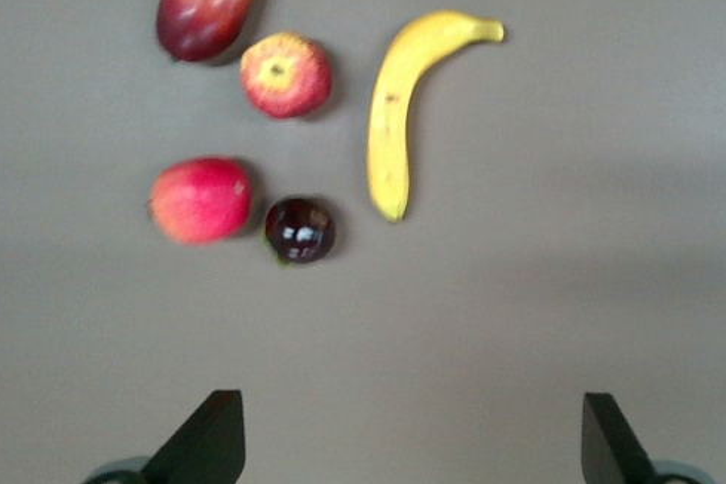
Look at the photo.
Which way the banana moves to reach the dark round fruit near (300, 224), left or right in the image: left.
Toward the dark round fruit near (300, 224), the banana must move in the image in this vertical direction: down.
Toward the banana near (438, 34), the apple near (284, 72) needs a camera-frame move of 121 millimeters to the right, 35 millimeters up and 20 millimeters forward.
